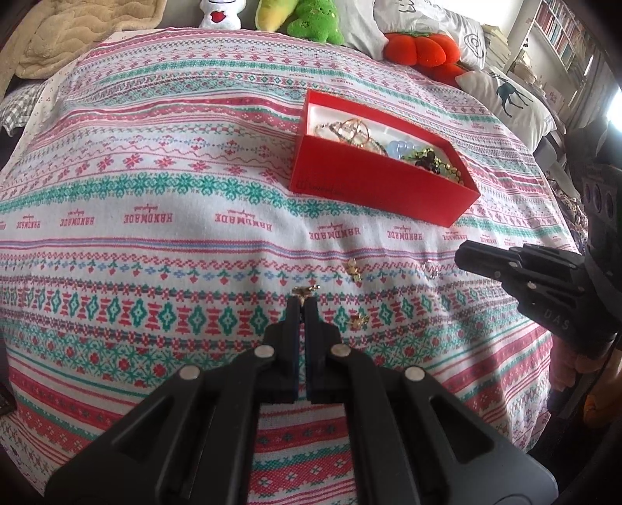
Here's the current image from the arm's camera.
[request] What's the distance from my viewpoint to point <309, 76>? Report lengths in millimeters. Leave out the unit.
[reply] 321
[request] Which is closer: point <194, 68>, point <251, 293>?
[reply] point <251, 293>
[request] Depth reading at point <495, 250>? Report lengths in millimeters. Leave out the unit.
[reply] 132
[request] For this image, determine the depth of point <281, 79>. Report lengths in millimeters. Leave out the unit.
[reply] 271
[request] What's the z-distance of point <440, 253> from the camera? Report lengths in millimeters. Leave out the unit.
[reply] 198
[request] Is distance camera to point <425, 162> smaller than 100 mm?
[reply] Nope
